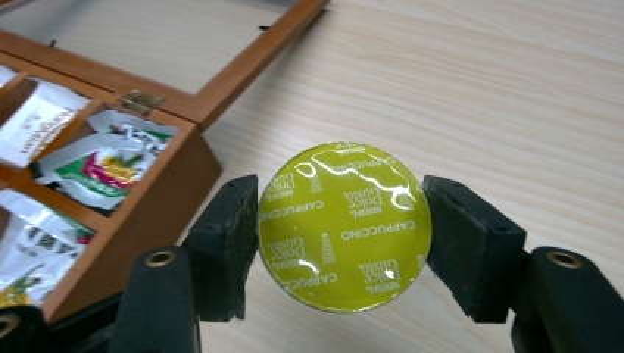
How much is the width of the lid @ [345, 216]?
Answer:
4.8 cm
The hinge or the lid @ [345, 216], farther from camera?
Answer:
the hinge
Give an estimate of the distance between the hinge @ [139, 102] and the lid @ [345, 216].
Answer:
15.7 cm
